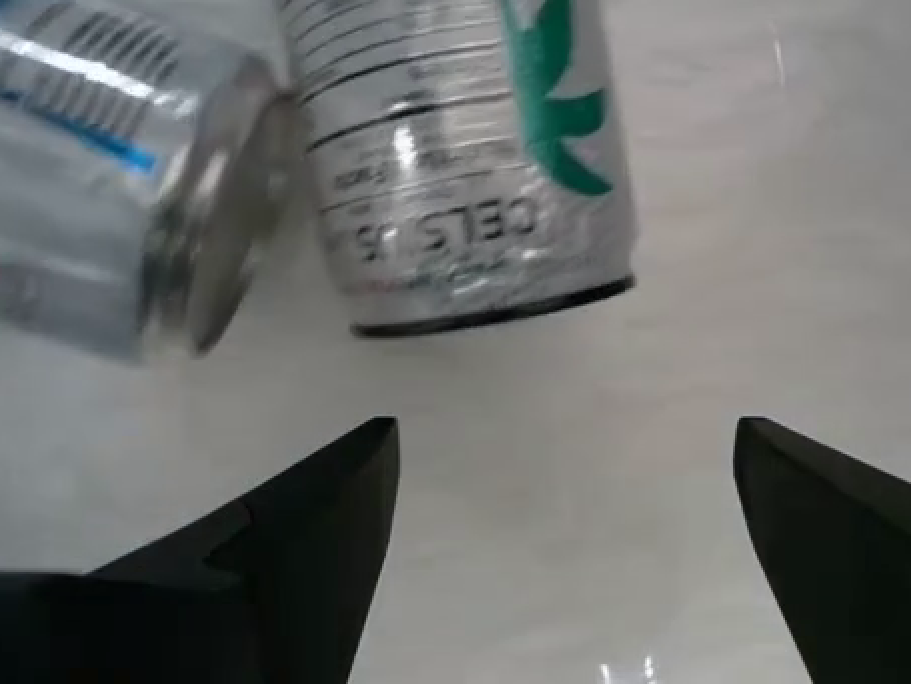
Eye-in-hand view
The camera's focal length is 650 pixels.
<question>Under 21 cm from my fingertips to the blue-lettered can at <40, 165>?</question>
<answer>yes</answer>
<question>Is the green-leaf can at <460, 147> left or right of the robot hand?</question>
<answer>left</answer>
